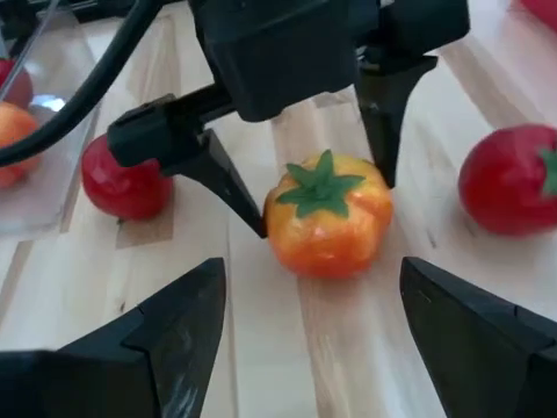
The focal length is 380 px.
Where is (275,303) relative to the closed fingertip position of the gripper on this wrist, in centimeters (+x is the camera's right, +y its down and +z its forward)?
(-1.3, 4.2, 13.6)

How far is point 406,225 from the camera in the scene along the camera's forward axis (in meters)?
0.263

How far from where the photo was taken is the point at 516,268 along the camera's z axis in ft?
0.763

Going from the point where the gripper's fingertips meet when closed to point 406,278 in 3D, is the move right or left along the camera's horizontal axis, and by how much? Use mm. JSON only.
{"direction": "right", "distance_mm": 24}

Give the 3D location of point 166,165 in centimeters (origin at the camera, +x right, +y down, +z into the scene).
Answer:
(-5.9, -2.3, 19.8)

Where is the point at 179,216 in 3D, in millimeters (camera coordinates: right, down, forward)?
(-79, 6, 303)

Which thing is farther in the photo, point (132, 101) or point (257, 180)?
point (132, 101)

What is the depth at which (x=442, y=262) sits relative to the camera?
243 mm

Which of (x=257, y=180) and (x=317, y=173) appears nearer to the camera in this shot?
(x=317, y=173)

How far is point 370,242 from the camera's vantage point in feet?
0.727

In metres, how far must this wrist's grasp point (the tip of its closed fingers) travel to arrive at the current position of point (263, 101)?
0.074

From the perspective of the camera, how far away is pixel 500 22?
389 millimetres

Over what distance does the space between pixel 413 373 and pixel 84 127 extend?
1.257 feet

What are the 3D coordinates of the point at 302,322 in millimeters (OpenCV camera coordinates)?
(15, 71, 235)

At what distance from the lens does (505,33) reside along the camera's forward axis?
1.235ft

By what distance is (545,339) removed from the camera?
0.200 ft

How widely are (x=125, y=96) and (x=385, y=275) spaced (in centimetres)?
34.4

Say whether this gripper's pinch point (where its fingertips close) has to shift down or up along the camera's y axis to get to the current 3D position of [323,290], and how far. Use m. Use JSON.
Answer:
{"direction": "down", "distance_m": 0.033}

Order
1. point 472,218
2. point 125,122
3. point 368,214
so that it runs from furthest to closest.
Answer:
1. point 472,218
2. point 368,214
3. point 125,122

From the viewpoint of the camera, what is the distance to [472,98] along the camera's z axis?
32.9 centimetres

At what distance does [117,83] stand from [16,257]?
234mm

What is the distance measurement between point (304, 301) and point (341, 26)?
0.542ft

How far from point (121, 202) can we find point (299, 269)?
140 millimetres

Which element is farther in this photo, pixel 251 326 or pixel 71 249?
pixel 71 249

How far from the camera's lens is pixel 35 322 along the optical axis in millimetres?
267

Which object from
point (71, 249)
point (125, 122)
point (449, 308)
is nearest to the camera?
point (449, 308)

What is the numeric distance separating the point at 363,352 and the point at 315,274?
0.173 feet
